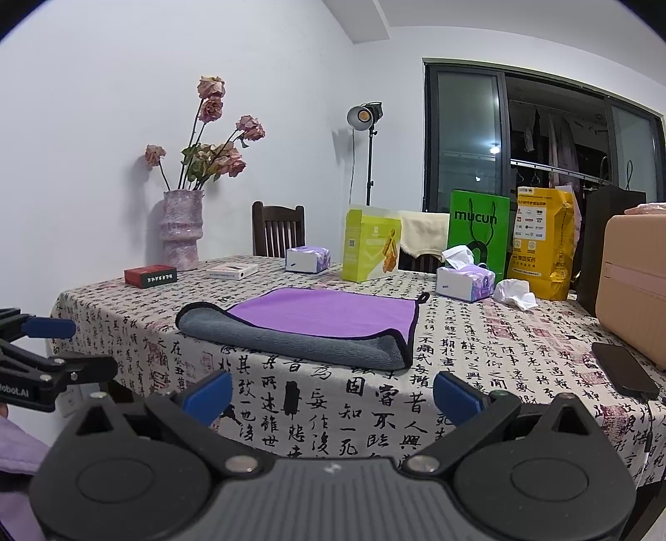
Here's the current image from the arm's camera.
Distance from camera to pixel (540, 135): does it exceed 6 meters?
no

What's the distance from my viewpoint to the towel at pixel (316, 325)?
The towel at pixel (316, 325) appears at a camera distance of 0.438 meters.

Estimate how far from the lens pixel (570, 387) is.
In this image, the depth of pixel (570, 387) is roughly 0.267 meters.

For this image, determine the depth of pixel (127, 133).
Measured from the camera, pixel (127, 133) is 0.655 meters away.

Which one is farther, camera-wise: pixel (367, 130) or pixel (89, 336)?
Comparing how far pixel (367, 130) and pixel (89, 336) are from the camera, the farther is pixel (367, 130).

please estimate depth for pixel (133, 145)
The distance from the camera to pixel (133, 145) is 0.686 meters.

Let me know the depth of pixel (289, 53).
Relative to the camera, pixel (289, 53) sits at a depth of 1.302 meters.

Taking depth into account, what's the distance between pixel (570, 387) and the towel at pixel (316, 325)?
The segment joining pixel (570, 387) and the towel at pixel (316, 325) has a length of 0.345 meters.

